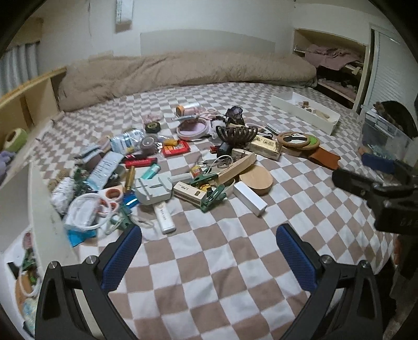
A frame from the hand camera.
What's the as-the-crow-flies distance from the checkered bed cover at column 209, row 262 to the white remote-like stick at column 164, row 218? -> 9.6 cm
Tell me the distance between the camera and the white rectangular box at column 249, row 198. -> 25.7 cm
need distance the spot at column 145, row 182 to the round wooden lid at column 257, row 177 -> 20.4 cm
